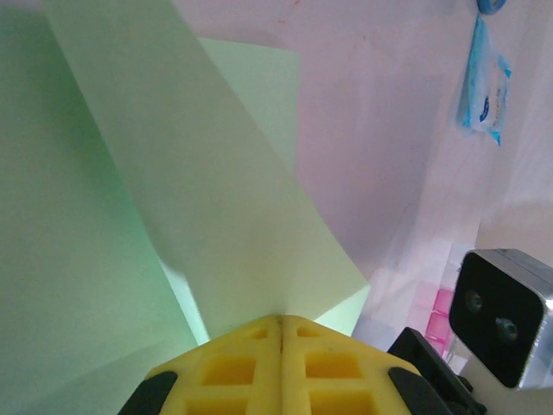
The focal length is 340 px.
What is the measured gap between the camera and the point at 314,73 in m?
0.12

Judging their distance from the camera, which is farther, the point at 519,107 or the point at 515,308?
the point at 519,107

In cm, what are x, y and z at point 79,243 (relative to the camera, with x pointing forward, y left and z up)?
(7.0, 4.1, -0.8)

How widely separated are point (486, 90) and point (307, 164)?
11.04 inches

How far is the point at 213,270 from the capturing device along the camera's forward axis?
3.21 inches

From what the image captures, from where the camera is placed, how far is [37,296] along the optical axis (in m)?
0.07

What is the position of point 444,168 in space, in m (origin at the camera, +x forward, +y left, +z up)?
(0.297, -0.147, 0.034)

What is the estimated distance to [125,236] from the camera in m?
0.08

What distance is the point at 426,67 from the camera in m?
0.21

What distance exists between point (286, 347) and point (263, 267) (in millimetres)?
22

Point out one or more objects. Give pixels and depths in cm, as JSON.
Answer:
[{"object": "card", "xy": [251, 216], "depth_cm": 8.6}, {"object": "folded paper", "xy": [173, 199], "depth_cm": 7.4}]

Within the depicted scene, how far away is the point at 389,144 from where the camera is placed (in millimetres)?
188

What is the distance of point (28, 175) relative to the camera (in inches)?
2.38

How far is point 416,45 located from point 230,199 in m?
0.17

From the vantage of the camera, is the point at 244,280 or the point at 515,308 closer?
the point at 244,280

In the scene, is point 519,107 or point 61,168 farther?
point 519,107

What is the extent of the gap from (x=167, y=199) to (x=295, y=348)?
1.64 inches

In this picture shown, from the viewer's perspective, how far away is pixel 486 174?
0.50m
